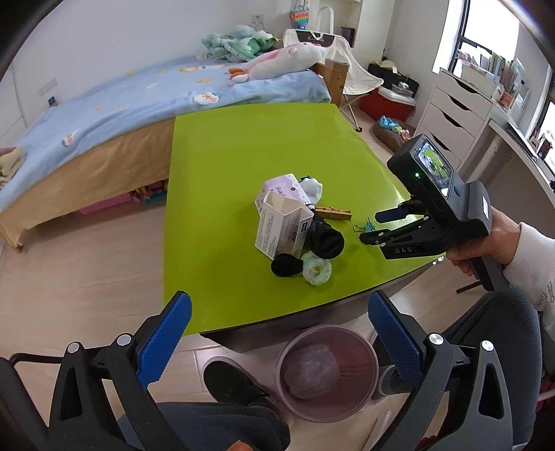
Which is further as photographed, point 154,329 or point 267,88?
point 267,88

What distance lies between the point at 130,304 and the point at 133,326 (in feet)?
0.26

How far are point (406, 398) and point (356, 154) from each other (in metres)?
0.74

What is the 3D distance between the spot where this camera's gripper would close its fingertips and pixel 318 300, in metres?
0.13

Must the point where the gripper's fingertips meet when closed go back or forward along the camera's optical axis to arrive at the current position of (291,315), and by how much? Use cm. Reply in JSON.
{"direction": "forward", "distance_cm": 10.7}

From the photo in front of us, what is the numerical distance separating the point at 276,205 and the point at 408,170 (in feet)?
0.49

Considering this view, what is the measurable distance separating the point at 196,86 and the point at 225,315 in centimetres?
79.9

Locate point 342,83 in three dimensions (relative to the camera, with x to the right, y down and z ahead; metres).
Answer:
(0.209, -0.512, 0.565)

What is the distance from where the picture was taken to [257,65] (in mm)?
571

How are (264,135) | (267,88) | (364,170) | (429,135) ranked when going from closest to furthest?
(364,170) < (264,135) < (267,88) < (429,135)

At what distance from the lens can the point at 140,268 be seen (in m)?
0.64

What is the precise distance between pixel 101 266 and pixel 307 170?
833 millimetres

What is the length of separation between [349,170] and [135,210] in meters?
0.87

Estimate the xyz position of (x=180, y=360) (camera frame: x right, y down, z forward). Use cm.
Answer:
(-29.0, 36.4, 49.2)

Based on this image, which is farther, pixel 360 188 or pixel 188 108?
pixel 188 108

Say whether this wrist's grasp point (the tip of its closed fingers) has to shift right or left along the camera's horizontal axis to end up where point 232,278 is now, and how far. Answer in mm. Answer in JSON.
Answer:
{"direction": "left", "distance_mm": 58}

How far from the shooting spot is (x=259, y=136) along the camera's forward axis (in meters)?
0.44

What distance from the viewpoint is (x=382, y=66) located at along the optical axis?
1.22 m

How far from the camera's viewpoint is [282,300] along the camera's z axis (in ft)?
0.80

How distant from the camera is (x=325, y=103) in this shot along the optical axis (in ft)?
1.95

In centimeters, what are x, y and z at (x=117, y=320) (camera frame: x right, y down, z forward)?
(-54.6, 28.6, 52.2)

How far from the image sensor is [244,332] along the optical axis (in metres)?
0.25

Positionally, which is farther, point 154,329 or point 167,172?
point 167,172

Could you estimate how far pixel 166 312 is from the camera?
0.278ft

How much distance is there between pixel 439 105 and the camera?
2.254 feet

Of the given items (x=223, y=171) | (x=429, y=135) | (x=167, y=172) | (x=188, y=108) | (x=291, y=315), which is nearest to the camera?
(x=291, y=315)

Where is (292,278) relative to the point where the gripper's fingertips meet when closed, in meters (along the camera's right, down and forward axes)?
(0.016, 0.018, 0.129)
